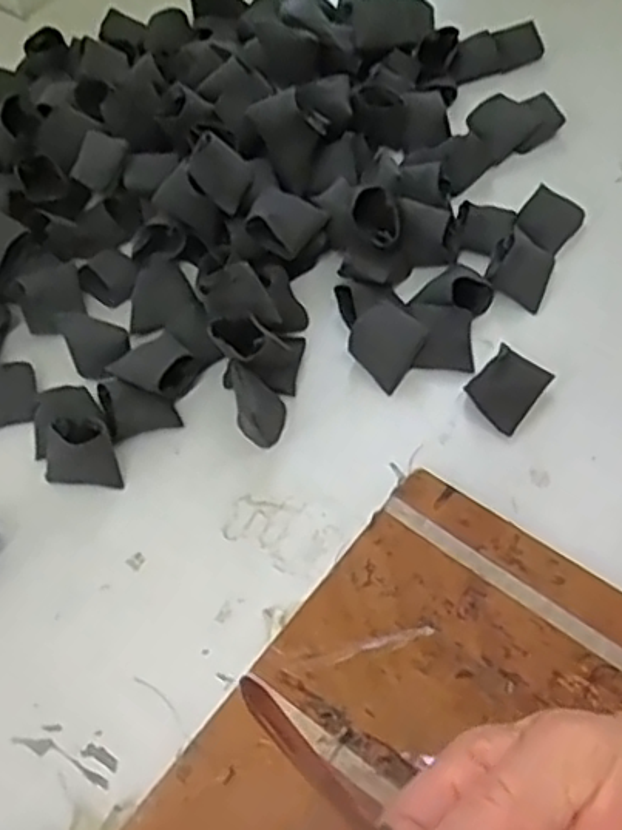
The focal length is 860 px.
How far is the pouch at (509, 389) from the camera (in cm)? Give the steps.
Edges: (534, 363), (489, 423)
Physical size ≈ 4.1 cm
Apparent size = √((534 − 489)² + (423 − 363)²) = 75 px
Depth = focal length × physical size / apparent size = 860 × 4.1 / 75 = 47.0 cm
